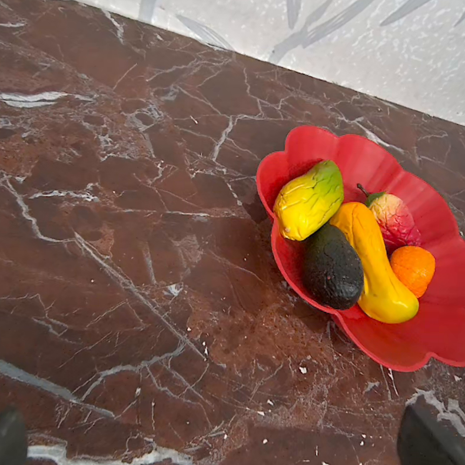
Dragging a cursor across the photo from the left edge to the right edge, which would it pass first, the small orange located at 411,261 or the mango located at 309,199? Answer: the mango
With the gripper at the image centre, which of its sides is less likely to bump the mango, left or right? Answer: left
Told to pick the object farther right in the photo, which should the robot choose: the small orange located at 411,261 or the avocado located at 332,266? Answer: the small orange
